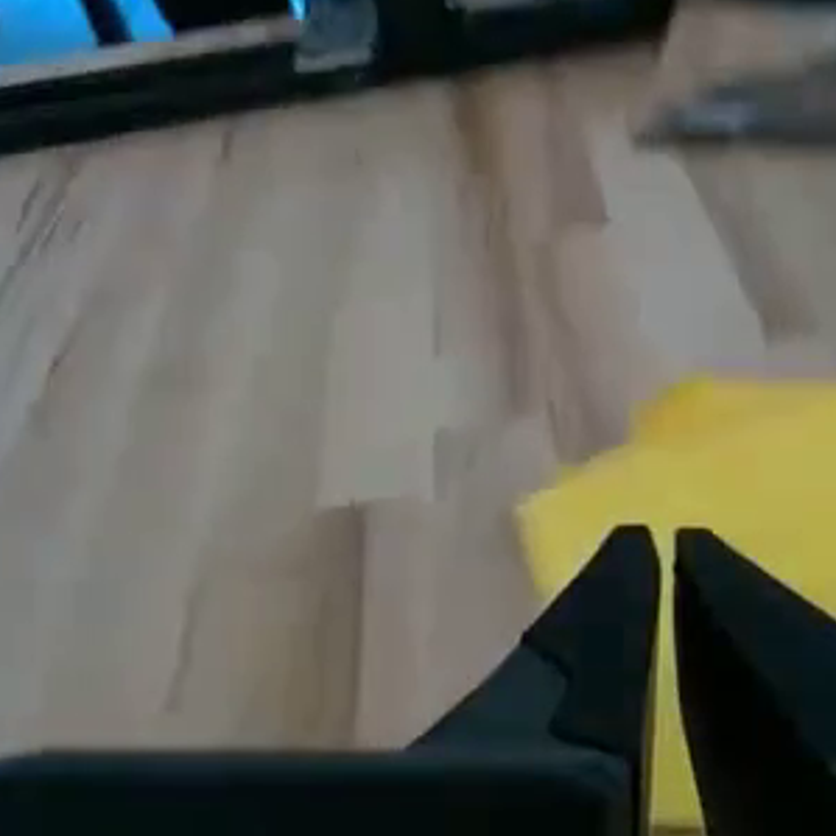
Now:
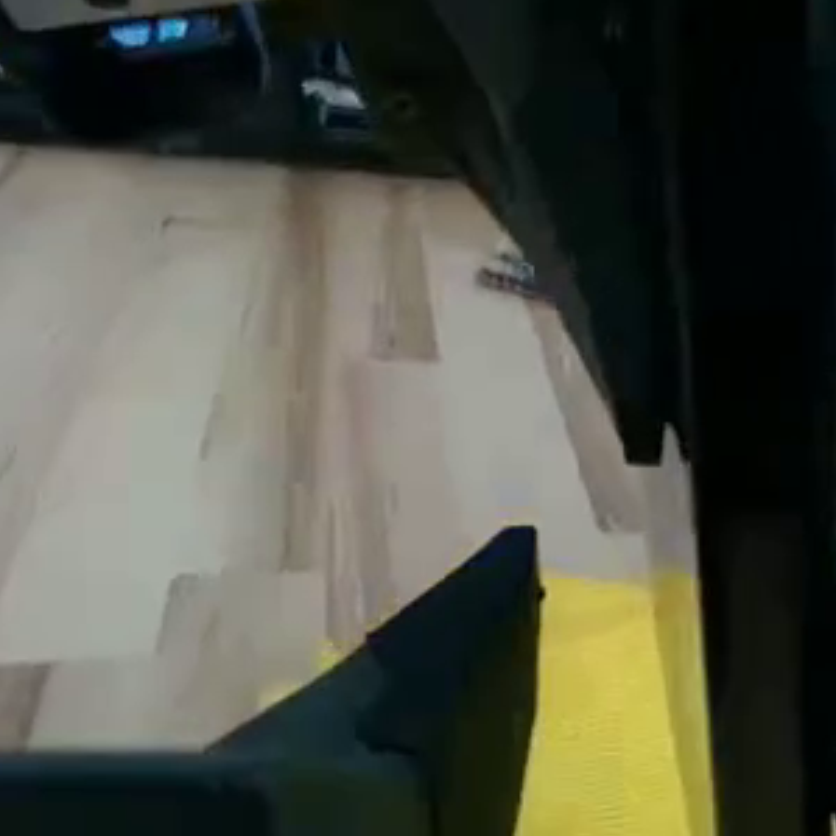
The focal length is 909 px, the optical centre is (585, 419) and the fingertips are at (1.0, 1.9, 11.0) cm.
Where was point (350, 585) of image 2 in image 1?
[567, 416]
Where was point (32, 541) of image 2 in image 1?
[330, 422]
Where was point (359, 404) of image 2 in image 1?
[548, 275]
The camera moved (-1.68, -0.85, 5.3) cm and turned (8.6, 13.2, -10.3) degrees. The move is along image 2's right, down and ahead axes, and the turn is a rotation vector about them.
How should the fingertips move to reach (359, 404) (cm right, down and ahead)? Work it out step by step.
Same point in image 1: (548, 275)
Lens distortion: small, but the point shifts too little to triangulate reliably
Estimated depth ≈ 35.8 cm
Right of the camera = (x - centre x) × depth / focal length = (359 - 585) × 35.8 / 909 = -8.9 cm
Down from the camera = (y - centre y) × depth / focal length = (404 - 419) × 35.8 / 909 = -0.6 cm
Offset = (right, down, depth) - fingertips = (-8.9, -0.6, 35.8) - (1.0, 1.9, 11.0) = (-9.9, -2.5, 24.8) cm
Would closing now pinch that exact spot? no
